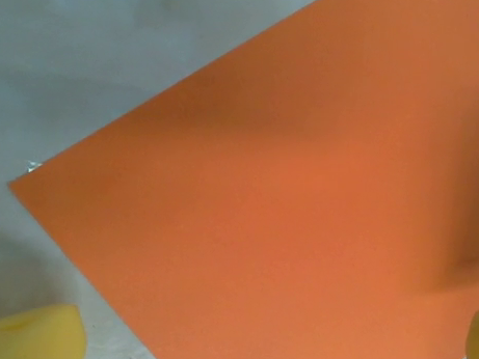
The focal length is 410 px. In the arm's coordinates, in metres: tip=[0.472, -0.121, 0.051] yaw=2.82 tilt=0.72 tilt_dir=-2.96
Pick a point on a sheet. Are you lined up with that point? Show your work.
Sheet: at (300, 216)
Spot straight below the gripper: (207, 283)
Offset right in the image ~ 0.034 m
Offset up in the image ~ 0.015 m
Image right, in the arm's axes = (cos(yaw), sin(yaw)) = (cos(2.82), sin(2.82)) = (-0.949, 0.316)
Image up, in the arm's axes = (-sin(yaw), cos(yaw)) = (-0.316, -0.949)
Move = offset right * image right + offset up * image up = 0.034 * (-0.949, 0.316) + 0.015 * (-0.316, -0.949) = (-0.037, -0.003) m
Target = tip + move = (0.472, -0.121) + (-0.037, -0.003) = (0.435, -0.124) m
Distance to move = sqrt((-0.037)**2 + (-0.003)**2) = 0.037 m
Lined up (within 0.02 m)? 0.037 >= 0.02, so no
